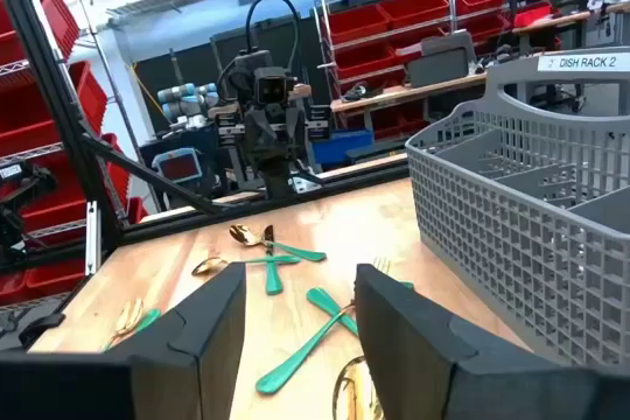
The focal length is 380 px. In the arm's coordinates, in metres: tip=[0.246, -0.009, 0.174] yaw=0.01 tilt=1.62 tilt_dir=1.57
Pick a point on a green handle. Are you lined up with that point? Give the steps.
Green handle: pixel (272, 380)
Going straight down, the gripper lands: below the picture
Offset right in the picture ≈ -0.056 m
Offset up in the picture ≈ 0.171 m
Picture right, in the arm's axes = (cos(yaw), sin(yaw)) = (cos(0.01), sin(0.01)) = (1.000, 0.010)
Picture up, in the arm's axes = (-sin(yaw), cos(yaw)) = (-0.010, 1.000)
Move = offset right × picture right + offset up × picture up = -0.056 × (1.000, 0.010) + 0.171 × (-0.010, 1.000) = (-0.058, 0.170) m
Goal = tip + move = (0.246, -0.009) + (-0.058, 0.170) = (0.188, 0.161) m
Length of the move = √((-0.058)² + 0.170²) = 0.180 m
Lined up (within 0.02 m)? 0.180 ≥ 0.02, so no
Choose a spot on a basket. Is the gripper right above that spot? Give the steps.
Basket: pixel (539, 205)
Going straight down, the gripper lands: below the picture
Offset right in the picture ≈ 0.152 m
Offset up in the picture ≈ 0.128 m
Picture right, in the arm's axes = (cos(yaw), sin(yaw)) = (cos(0.01), sin(0.01)) = (1.000, 0.010)
Picture up, in the arm's axes = (-sin(yaw), cos(yaw)) = (-0.010, 1.000)
Move = offset right × picture right + offset up × picture up = 0.152 × (1.000, 0.010) + 0.128 × (-0.010, 1.000) = (0.151, 0.130) m
Goal = tip + move = (0.246, -0.009) + (0.151, 0.130) = (0.397, 0.121) m
Length of the move = √(0.151² + 0.130²) = 0.199 m
Lined up (within 0.02 m)? 0.199 ≥ 0.02, so no
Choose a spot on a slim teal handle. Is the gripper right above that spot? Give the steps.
Slim teal handle: pixel (275, 287)
Going straight down, the gripper lands: below the picture
Offset right in the picture ≈ -0.048 m
Offset up in the picture ≈ 0.325 m
Picture right, in the arm's axes = (cos(yaw), sin(yaw)) = (cos(0.01), sin(0.01)) = (1.000, 0.010)
Picture up, in the arm's axes = (-sin(yaw), cos(yaw)) = (-0.010, 1.000)
Move = offset right × picture right + offset up × picture up = -0.048 × (1.000, 0.010) + 0.325 × (-0.010, 1.000) = (-0.051, 0.325) m
Goal = tip + move = (0.246, -0.009) + (-0.051, 0.325) = (0.195, 0.316) m
Length of the move = √((-0.051)² + 0.325²) = 0.329 m
Lined up (within 0.02 m)? 0.329 ≥ 0.02, so no
